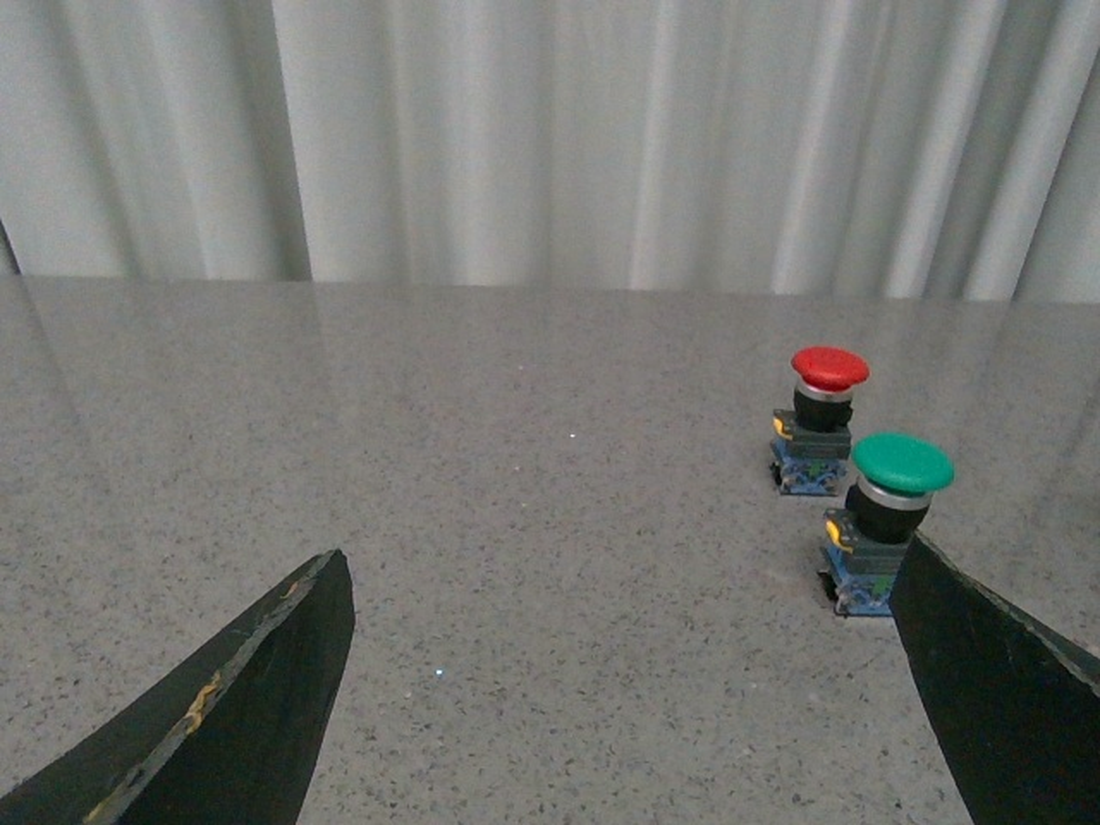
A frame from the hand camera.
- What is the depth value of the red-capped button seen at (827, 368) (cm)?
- 35.0 centimeters or so.
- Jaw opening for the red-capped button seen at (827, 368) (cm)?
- 3.7 centimeters or so.
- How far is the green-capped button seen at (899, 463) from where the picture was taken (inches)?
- Close to 10.6 inches.
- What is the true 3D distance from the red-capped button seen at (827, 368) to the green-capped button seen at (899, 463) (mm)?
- About 91 millimeters.
